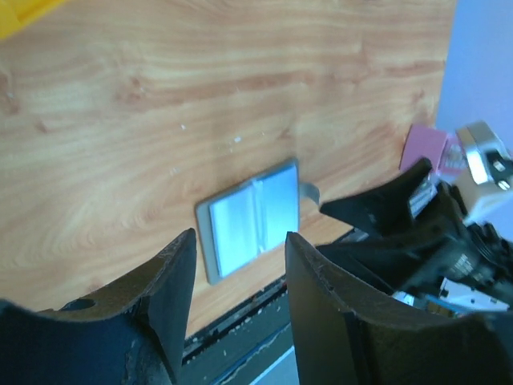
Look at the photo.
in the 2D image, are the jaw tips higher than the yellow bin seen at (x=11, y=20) No.
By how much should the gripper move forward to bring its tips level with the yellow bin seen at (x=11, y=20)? 10.5 cm.
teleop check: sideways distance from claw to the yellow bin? Left by 12.2 cm.
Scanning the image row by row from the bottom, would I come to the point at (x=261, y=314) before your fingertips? Yes.
